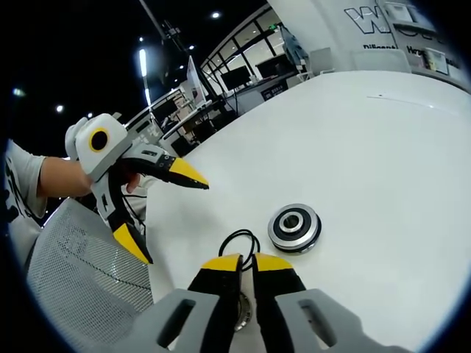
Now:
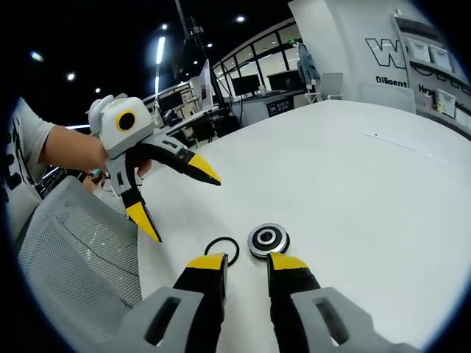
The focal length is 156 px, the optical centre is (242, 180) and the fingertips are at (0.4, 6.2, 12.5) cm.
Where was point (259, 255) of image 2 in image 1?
[283, 247]
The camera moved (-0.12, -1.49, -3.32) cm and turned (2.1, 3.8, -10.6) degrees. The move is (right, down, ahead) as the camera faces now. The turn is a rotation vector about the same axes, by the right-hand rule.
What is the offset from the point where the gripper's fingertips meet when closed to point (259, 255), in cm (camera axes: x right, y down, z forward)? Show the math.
Same point in image 1: (283, 247)
Lens distortion: small
With the camera's turn undone = (283, 247) rotated by (-2.1, -3.8, 10.6) degrees = (259, 258)
Parallax in y = 258 - 255 = 3 px, too small to triangulate
Estimated depth ≈ 14.0 cm
Right of the camera ≈ 1.6 cm
Down from the camera ≈ 7.4 cm
From the fingertips = (right, down, depth) - fingertips = (1.6, 7.4, 14.0) - (0.4, 6.2, 12.5) = (1.2, 1.2, 1.5) cm
Between the fingers? maybe
